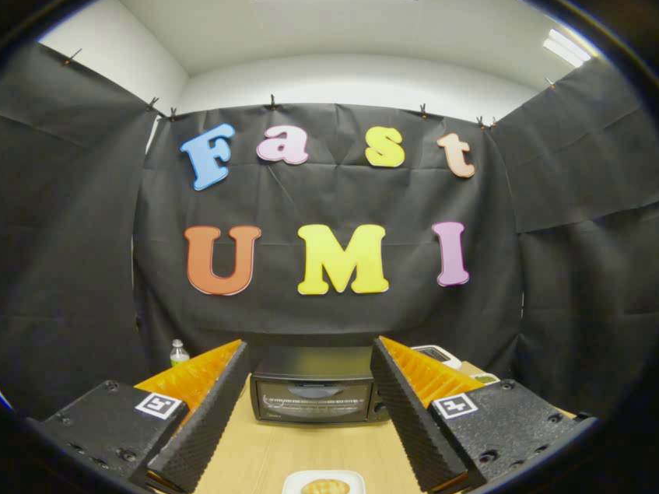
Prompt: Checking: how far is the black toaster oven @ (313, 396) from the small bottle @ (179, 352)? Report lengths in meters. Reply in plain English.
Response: The segment joining the black toaster oven @ (313, 396) and the small bottle @ (179, 352) has a length of 0.400 m.

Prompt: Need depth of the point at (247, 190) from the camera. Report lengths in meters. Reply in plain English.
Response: The scene depth at the point at (247, 190) is 0.954 m.

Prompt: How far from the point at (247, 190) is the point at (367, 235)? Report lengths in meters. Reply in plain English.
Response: Going straight from the point at (367, 235) to the point at (247, 190) covers 0.527 m.

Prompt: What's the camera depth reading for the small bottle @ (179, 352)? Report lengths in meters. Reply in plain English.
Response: The z-distance from the camera to the small bottle @ (179, 352) is 0.549 m.

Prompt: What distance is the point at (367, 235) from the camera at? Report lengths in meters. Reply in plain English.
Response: The image puts the point at (367, 235) at a depth of 0.983 m.

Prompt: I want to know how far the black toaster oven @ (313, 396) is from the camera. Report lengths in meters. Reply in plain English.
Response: The distance between the lens and the black toaster oven @ (313, 396) is 0.462 m.

